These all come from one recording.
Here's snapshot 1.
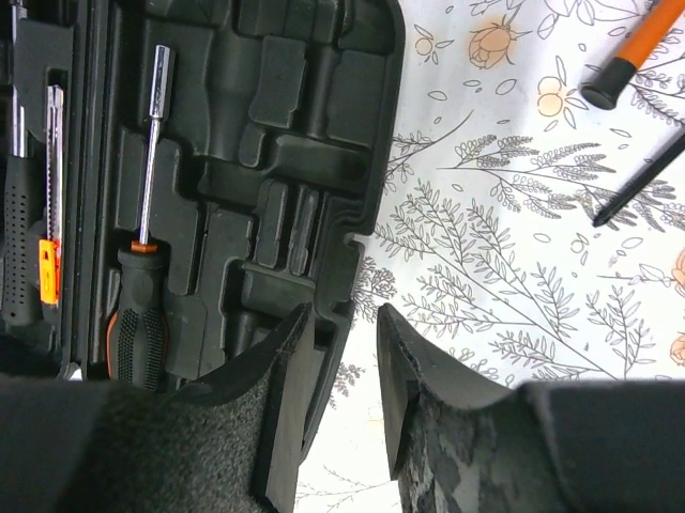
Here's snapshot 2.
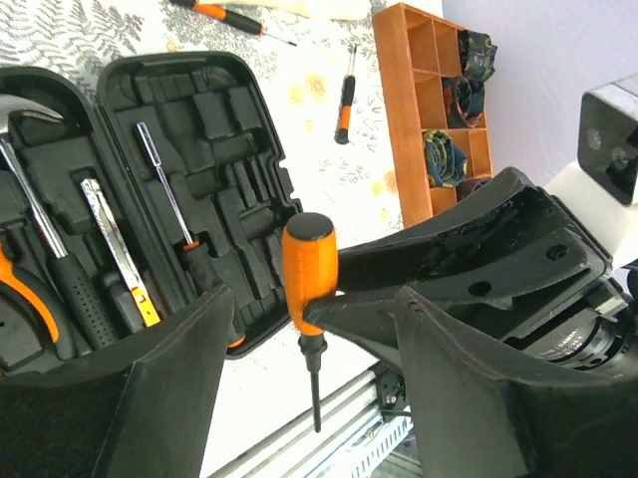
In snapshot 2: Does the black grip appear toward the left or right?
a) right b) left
b
